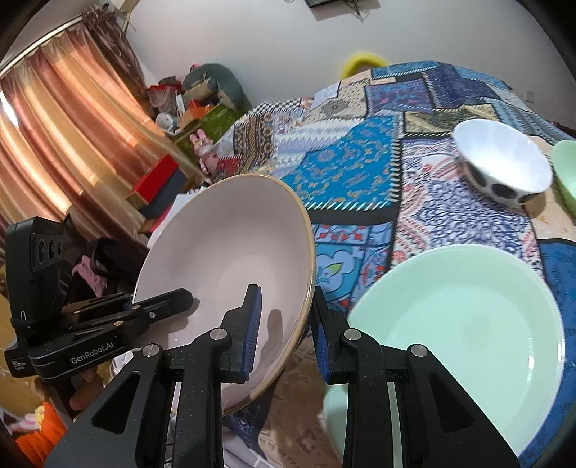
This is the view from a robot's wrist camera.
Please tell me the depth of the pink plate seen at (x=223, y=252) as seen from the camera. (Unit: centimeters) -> About 17.7cm
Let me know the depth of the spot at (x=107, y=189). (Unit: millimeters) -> About 1156mm
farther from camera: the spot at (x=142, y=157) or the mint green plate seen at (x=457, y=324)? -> The spot at (x=142, y=157)
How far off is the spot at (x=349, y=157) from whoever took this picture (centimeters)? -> About 33.9cm
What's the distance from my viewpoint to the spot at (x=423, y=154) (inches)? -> About 9.9in
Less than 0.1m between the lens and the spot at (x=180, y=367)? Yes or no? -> Yes
